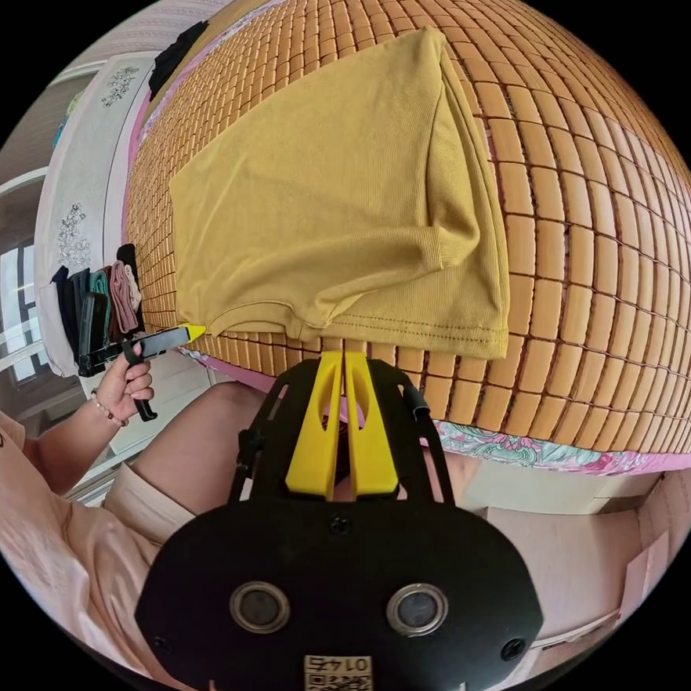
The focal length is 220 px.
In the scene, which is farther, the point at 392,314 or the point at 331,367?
the point at 392,314

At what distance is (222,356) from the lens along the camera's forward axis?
0.298 meters

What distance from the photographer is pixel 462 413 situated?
0.493 feet

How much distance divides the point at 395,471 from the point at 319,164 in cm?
21.2

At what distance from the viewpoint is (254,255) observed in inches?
8.15

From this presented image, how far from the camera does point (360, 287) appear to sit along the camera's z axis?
0.527 feet

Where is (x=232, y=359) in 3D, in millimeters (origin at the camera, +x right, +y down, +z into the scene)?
(-160, 20, 286)

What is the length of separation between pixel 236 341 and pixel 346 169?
0.232 metres

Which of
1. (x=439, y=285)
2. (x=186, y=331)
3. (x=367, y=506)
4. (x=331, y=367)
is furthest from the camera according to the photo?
(x=186, y=331)

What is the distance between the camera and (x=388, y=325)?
6.32 inches

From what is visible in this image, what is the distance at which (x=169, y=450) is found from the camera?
9.48 inches

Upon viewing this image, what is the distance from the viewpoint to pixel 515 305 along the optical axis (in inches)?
4.51

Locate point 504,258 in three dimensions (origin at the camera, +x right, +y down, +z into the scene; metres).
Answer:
(0.098, -0.054, 0.109)

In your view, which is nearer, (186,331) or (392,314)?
(392,314)

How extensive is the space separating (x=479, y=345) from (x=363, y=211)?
123mm

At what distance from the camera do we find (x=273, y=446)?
0.066 m

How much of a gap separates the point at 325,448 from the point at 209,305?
0.978 ft

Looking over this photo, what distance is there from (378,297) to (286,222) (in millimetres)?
110

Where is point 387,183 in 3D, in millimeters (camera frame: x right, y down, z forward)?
(29, -112, 128)

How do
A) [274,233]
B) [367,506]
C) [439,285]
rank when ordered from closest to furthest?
[367,506] < [439,285] < [274,233]

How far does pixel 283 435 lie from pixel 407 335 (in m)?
0.114

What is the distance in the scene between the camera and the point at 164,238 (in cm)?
32.4

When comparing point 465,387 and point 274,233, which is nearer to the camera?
point 465,387
